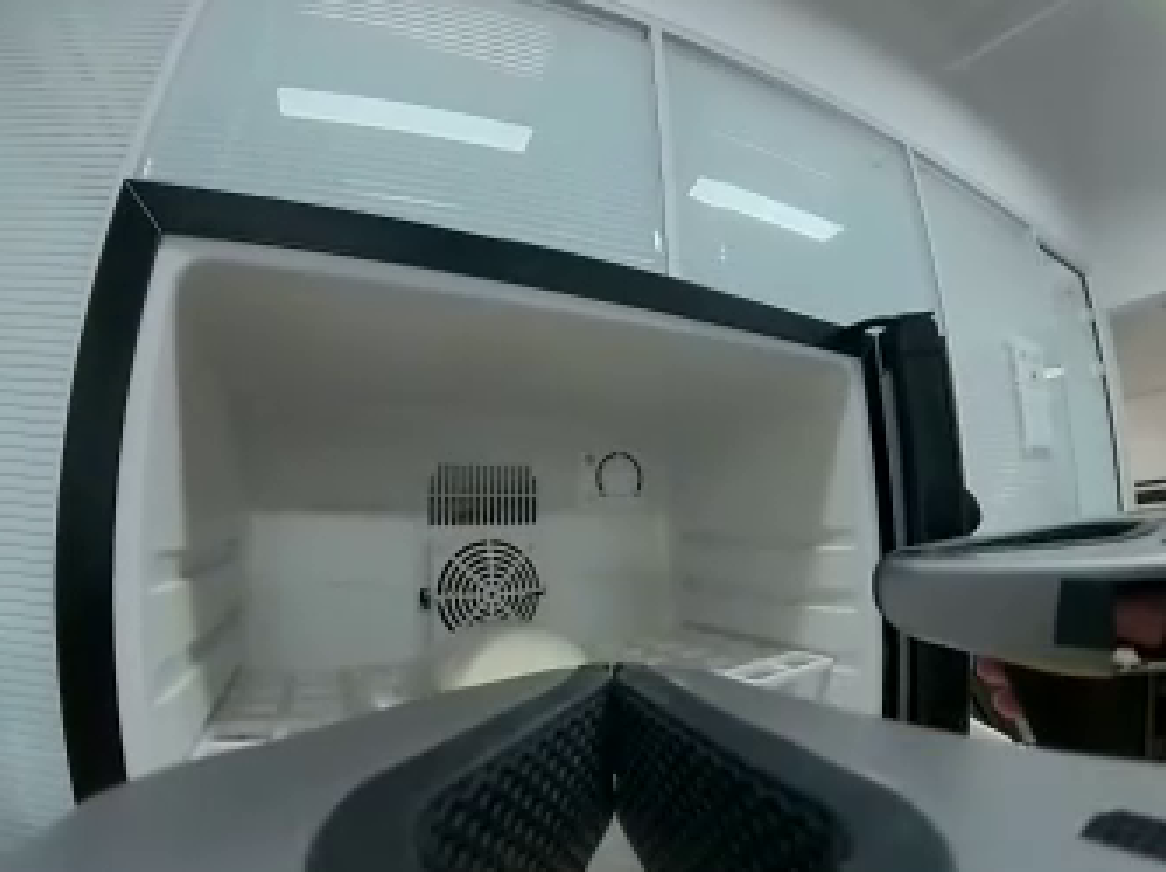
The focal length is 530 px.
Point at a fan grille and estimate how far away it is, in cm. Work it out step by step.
Location: (484, 586)
Opposite edges: (435, 584), (540, 584)
Span in pixels = 540 - 435 = 105 px
Physical span: about 7.8 cm
Depth = focal length * physical span / span in pixels = 530 * 7.8 / 105 = 39.4 cm
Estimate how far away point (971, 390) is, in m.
1.615
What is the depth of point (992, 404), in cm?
167.7
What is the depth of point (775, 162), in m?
1.367
